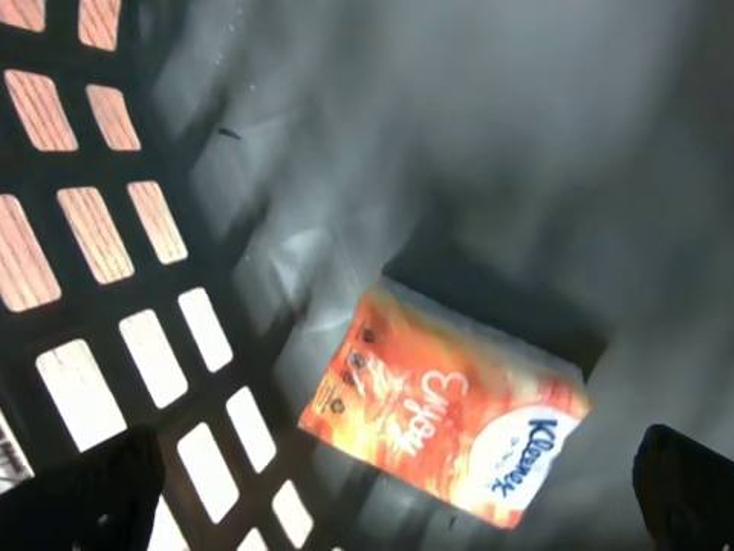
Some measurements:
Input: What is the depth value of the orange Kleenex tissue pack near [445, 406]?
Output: roughly 13.9 centimetres
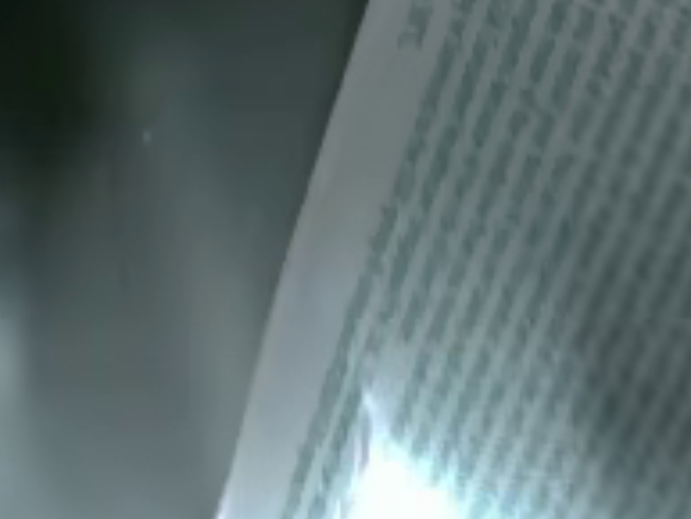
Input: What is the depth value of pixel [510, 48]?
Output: roughly 11.1 centimetres
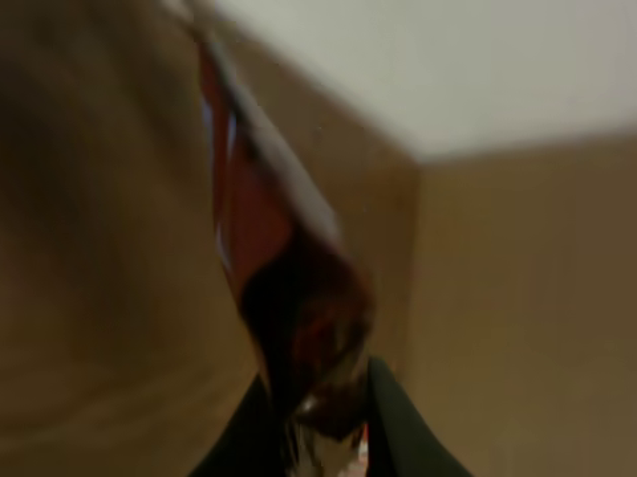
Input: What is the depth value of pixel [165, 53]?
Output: roughly 32.7 centimetres
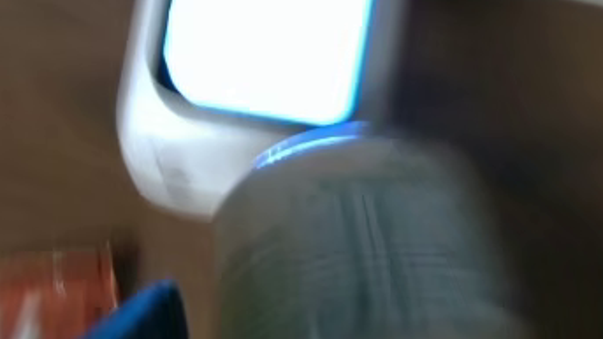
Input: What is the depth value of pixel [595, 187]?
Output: roughly 27.1 centimetres
